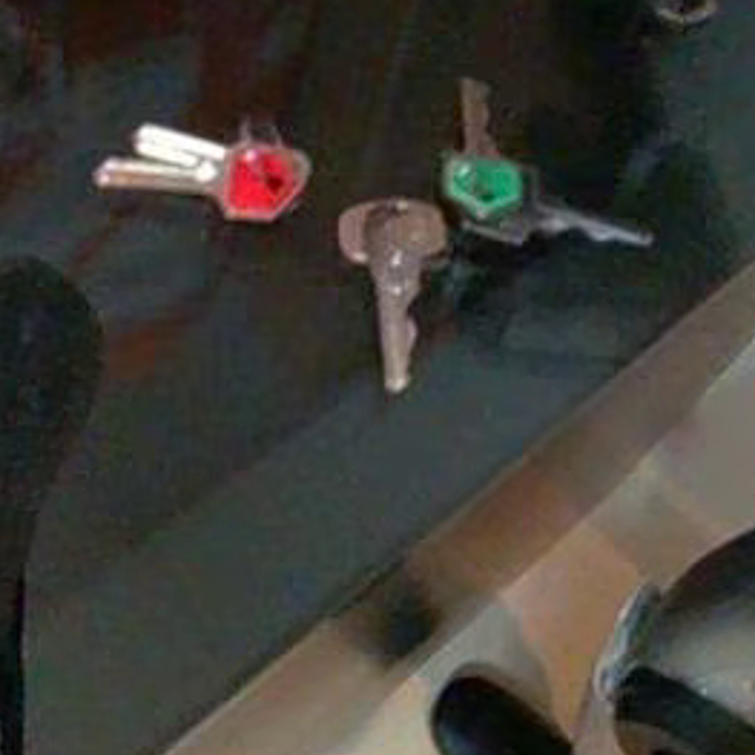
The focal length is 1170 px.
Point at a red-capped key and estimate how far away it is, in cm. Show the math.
Pixel: (254, 176)
Edge pixels: (137, 150), (301, 190)
Size in pixels = √((301 - 137)² + (190 - 150)²) = 169 px
True size ≈ 4.4 cm
Depth = focal length × true size / size in pixels = 1170 × 4.4 / 169 = 30.5 cm
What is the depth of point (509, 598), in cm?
83.5
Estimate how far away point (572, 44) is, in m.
0.35
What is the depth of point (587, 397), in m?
0.29
